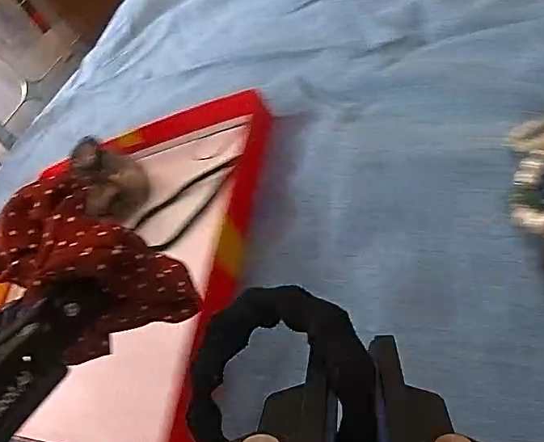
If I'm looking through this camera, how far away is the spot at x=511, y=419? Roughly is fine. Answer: Approximately 0.17 m.
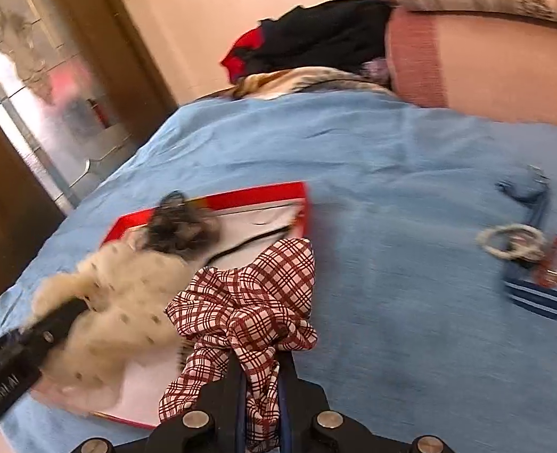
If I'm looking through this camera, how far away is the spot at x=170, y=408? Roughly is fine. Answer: Approximately 0.10 m.
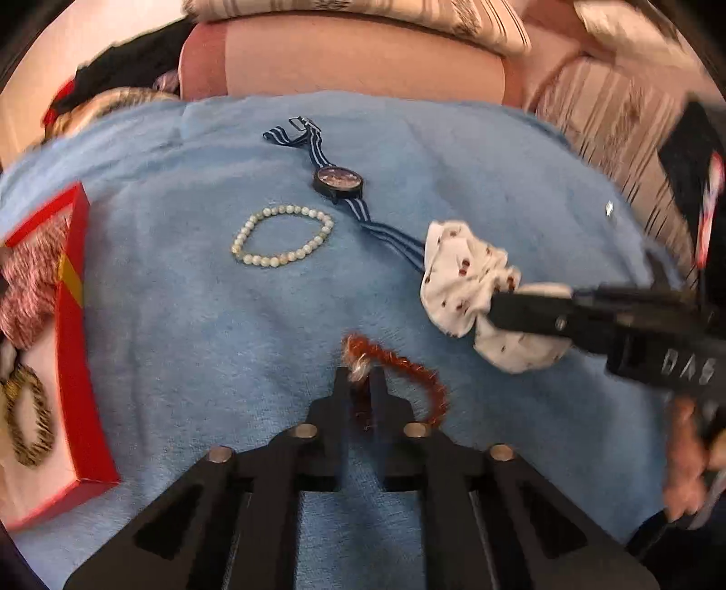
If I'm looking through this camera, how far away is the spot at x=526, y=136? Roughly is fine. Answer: Approximately 0.41 m.
